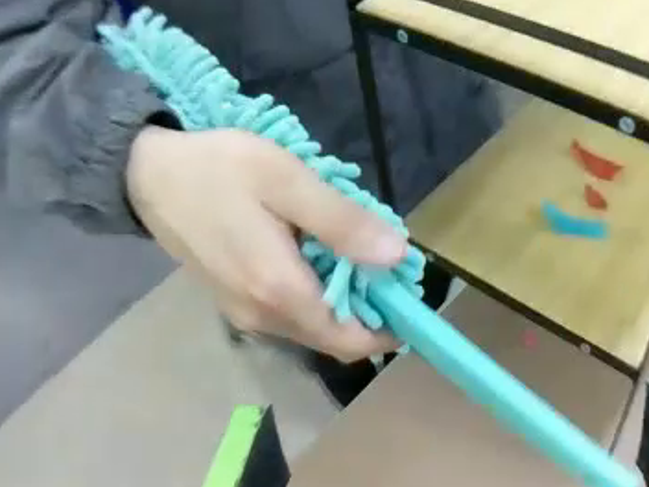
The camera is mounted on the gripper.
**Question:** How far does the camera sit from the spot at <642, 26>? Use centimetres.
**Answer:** 29.2 cm

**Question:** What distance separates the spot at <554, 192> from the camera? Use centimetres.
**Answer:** 46.8 cm

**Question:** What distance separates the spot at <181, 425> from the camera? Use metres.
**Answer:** 1.582 m

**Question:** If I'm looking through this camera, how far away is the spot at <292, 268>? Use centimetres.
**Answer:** 27.7 cm

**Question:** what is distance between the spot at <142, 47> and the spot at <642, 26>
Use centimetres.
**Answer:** 28.5 cm

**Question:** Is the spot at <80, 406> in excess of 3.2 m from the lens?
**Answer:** no

